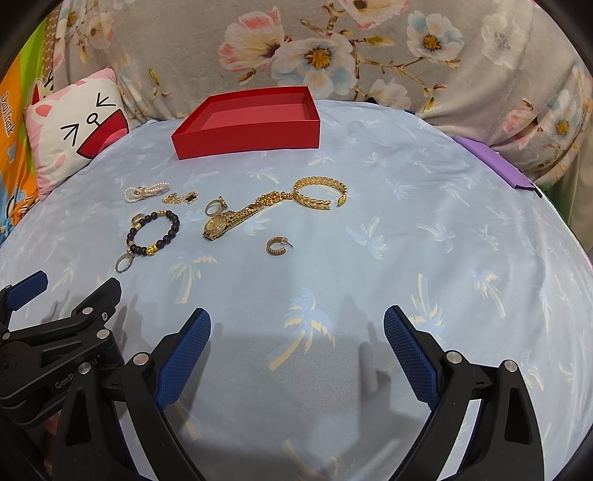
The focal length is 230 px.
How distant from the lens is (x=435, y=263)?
175mm

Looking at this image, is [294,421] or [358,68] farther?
[358,68]

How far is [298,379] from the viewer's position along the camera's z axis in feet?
0.379

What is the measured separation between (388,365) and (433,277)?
86mm

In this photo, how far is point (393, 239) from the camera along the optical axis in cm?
19.6

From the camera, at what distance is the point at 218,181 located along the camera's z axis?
270 mm

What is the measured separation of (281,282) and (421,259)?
120 mm

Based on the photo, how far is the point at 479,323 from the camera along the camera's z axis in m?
0.131

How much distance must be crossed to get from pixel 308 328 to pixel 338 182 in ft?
0.599

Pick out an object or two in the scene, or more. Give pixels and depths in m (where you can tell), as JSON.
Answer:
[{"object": "gold cuff bangle", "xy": [321, 192]}, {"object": "gold ring", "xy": [215, 207]}, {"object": "gold watch", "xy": [222, 224], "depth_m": 0.196}]

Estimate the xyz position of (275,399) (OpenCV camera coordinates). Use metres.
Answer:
(-0.013, 0.083, 0.107)

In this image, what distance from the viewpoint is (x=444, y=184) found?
0.914 ft

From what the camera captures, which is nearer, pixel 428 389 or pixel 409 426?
pixel 428 389

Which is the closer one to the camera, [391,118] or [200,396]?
[200,396]

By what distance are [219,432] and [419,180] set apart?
13.98 inches

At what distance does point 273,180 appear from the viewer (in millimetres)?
268

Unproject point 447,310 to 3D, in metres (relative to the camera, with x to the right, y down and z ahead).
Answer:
(0.113, 0.046, 0.142)

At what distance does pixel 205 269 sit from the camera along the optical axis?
0.170 meters
